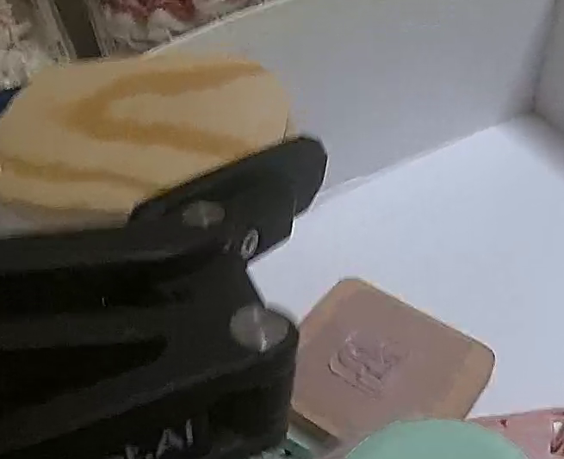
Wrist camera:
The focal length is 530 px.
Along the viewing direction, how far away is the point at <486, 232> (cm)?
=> 24.4 centimeters
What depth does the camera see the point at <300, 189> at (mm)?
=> 115 millimeters
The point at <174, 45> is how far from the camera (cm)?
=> 18.5 centimeters
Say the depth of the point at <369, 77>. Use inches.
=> 9.3 inches
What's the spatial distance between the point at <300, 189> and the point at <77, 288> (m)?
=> 0.058 meters
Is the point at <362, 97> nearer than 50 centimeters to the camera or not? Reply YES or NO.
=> YES
